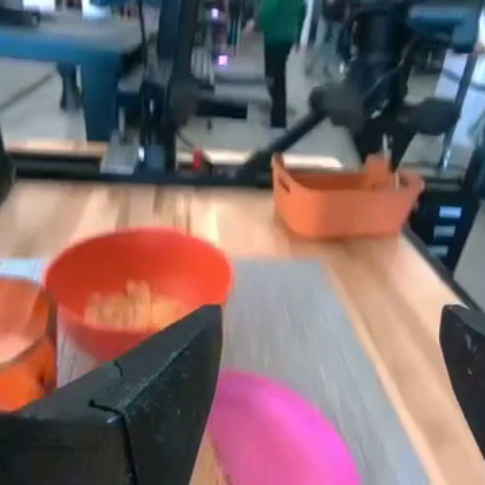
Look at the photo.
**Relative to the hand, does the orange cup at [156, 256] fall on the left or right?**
I'm going with left.

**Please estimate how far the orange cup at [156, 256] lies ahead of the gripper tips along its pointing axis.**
Around 30.0cm to go.

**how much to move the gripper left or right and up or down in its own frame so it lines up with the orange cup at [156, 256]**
You'd move 14.5cm left and 9.9cm down.

